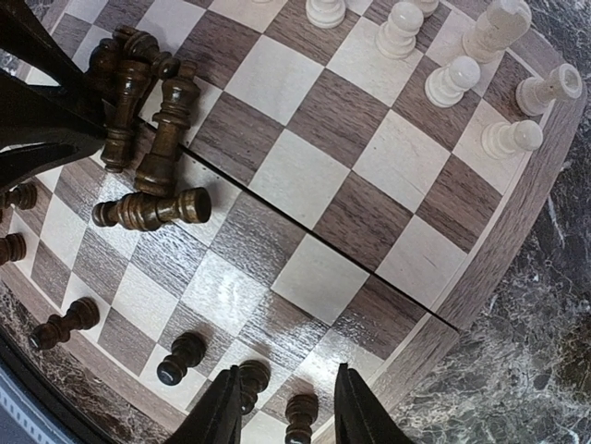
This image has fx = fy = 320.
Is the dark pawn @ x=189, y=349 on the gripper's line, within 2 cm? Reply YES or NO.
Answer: NO
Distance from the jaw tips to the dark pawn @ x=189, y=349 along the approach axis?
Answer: 30 mm in the pointing direction.
